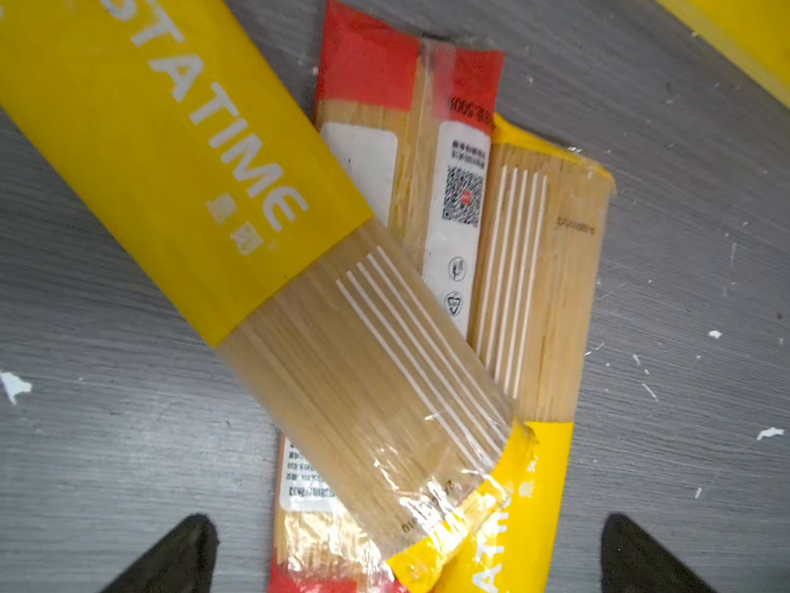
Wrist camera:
In the end effector frame, the vertical misalignment between the approach axis and the yellow-ended bag near x=118, y=63 is 9.7 cm up.
Aligning the TCP with the yellow-ended bag near x=118, y=63 requires a shift to the left.
Only counting the approach direction, the yellow-ended bag near x=118, y=63 is forward of the fingertip plane by 9.9 cm.
